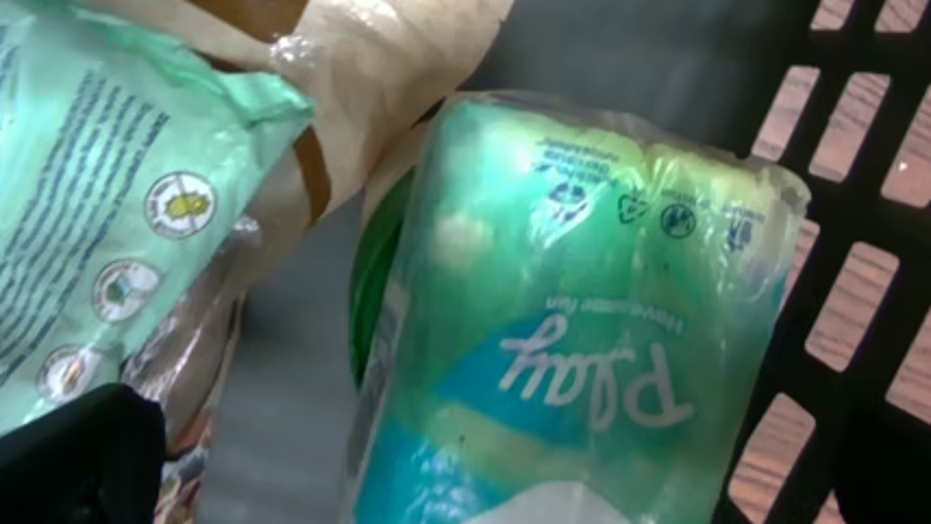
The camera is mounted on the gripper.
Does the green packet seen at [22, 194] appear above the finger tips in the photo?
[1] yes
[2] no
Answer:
1
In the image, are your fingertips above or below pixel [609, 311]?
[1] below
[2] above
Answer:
1
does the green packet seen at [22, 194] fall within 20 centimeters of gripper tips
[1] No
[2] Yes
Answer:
2
